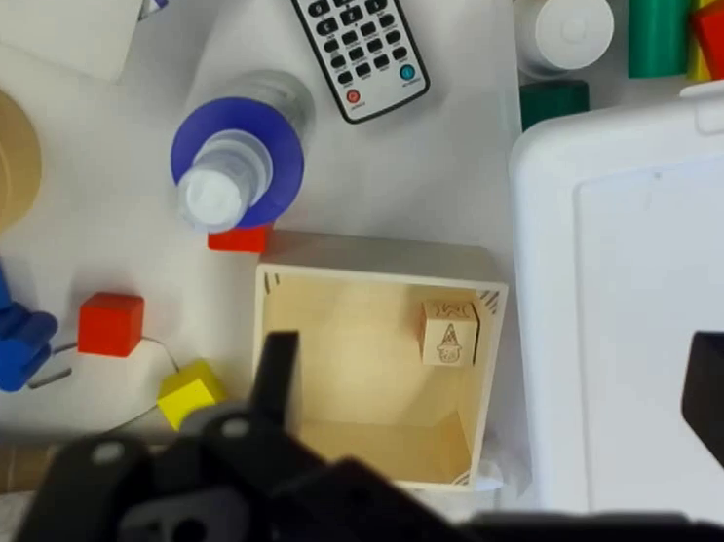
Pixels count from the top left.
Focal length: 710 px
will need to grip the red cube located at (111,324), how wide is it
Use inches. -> 1.4 inches
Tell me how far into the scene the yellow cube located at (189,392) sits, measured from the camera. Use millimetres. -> 424 millimetres
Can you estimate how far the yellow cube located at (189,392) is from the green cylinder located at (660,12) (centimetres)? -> 32.7 centimetres
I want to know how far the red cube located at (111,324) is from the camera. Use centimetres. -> 40.5 centimetres
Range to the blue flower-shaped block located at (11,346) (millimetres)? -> 396 millimetres
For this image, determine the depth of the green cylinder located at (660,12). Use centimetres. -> 35.3 centimetres
